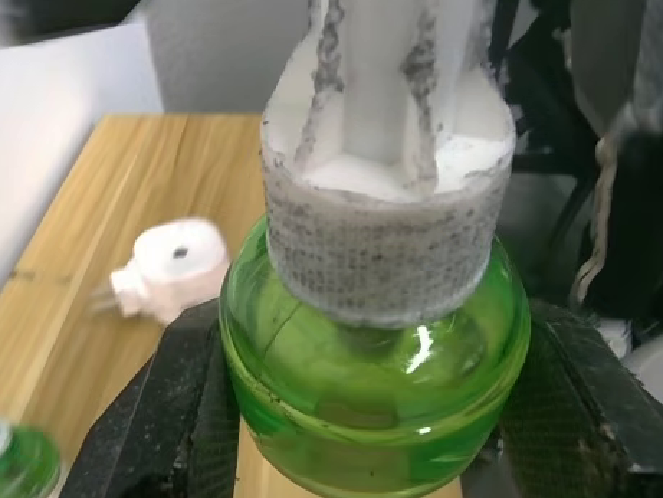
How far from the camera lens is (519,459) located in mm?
80

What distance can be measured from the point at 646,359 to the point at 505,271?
311 millimetres

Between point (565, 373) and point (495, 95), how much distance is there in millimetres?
35

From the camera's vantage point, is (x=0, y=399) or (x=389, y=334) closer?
(x=389, y=334)

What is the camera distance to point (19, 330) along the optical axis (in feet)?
1.15

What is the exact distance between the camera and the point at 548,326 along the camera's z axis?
7.6cm

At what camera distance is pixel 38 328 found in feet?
1.15

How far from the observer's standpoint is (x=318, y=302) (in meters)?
0.06

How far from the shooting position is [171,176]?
0.47m

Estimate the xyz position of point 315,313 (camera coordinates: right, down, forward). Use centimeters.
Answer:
(-0.2, 0.7, 6.3)

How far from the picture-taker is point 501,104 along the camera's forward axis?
0.182ft

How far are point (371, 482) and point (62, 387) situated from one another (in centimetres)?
29.5

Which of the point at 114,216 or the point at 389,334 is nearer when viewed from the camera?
the point at 389,334

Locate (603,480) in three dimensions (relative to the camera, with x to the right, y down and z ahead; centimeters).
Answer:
(2.9, 2.5, 6.0)

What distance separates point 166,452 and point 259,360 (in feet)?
0.05

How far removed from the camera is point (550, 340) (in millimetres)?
74

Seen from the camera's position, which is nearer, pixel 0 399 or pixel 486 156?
pixel 486 156
